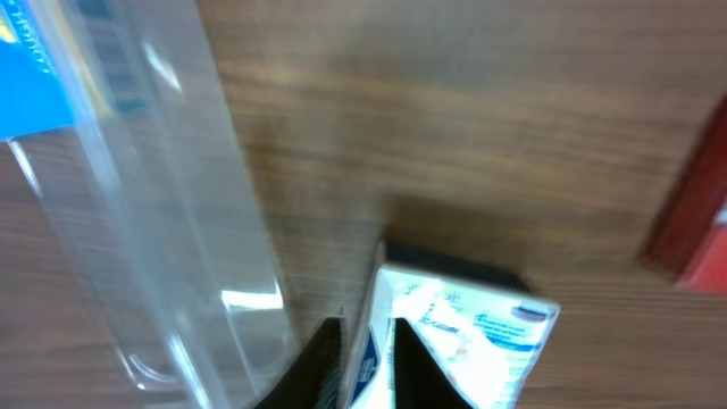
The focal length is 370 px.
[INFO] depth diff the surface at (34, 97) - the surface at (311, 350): 3.4 inches
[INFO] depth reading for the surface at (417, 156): 7.2 inches
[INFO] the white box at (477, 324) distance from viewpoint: 6.5 inches
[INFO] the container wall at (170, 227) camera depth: 7.9 inches
